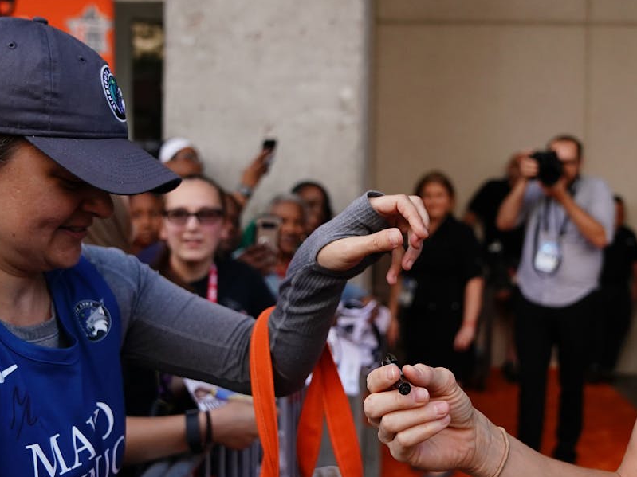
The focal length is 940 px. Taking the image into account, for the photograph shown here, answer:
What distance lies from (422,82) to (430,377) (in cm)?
776

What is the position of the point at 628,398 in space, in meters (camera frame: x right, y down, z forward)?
(2.58, 1.34, 7.67)

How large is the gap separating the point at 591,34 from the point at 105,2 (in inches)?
174

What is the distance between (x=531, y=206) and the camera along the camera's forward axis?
5966mm

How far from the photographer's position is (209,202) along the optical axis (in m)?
3.41

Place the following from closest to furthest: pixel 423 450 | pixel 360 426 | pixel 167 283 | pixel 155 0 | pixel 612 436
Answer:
pixel 423 450, pixel 167 283, pixel 360 426, pixel 612 436, pixel 155 0

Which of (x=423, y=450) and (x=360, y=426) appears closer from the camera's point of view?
(x=423, y=450)

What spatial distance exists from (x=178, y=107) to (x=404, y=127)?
14.3ft

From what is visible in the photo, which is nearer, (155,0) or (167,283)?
(167,283)

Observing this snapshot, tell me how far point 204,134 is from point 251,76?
0.38 meters

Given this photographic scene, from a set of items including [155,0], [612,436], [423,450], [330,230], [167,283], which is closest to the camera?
[423,450]

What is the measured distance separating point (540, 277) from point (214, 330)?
4.01 metres

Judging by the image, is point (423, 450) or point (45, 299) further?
point (45, 299)

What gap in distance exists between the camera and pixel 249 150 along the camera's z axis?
191 inches

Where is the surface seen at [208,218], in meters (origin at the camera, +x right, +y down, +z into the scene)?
(-0.39, -0.07, 3.38)

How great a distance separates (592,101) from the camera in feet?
28.5

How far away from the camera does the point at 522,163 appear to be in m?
5.45

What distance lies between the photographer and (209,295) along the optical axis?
11.2 ft

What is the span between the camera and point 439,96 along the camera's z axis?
8.87m

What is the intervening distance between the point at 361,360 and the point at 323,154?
3.64 ft

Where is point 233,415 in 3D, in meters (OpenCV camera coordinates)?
(-0.21, 0.45, 2.44)

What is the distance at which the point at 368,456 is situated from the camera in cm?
503

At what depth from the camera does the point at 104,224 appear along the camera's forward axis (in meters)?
2.99
